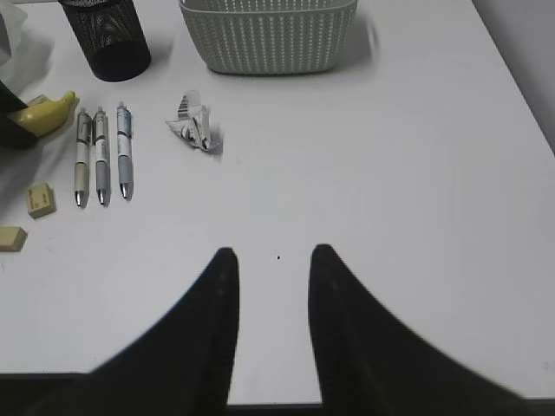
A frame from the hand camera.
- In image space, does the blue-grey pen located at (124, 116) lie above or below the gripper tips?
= above
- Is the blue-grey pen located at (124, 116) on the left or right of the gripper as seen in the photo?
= left
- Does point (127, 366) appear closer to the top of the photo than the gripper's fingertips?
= no
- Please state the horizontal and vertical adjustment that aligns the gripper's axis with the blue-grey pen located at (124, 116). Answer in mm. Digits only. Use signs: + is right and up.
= [-164, -50]
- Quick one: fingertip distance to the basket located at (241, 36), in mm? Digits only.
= 403
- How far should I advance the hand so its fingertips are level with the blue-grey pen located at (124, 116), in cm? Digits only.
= 38.4
